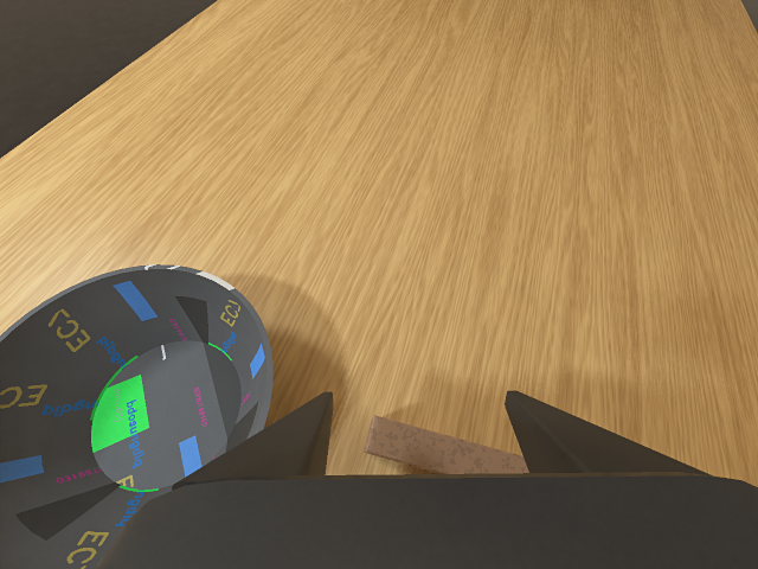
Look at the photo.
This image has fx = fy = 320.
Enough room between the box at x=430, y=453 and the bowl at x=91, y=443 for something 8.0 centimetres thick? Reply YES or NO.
NO
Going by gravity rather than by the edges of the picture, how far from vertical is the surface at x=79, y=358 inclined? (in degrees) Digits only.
33
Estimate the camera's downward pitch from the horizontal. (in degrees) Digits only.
62
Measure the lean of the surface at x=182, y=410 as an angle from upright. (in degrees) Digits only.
90
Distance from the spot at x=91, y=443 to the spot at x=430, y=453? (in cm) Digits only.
16.7
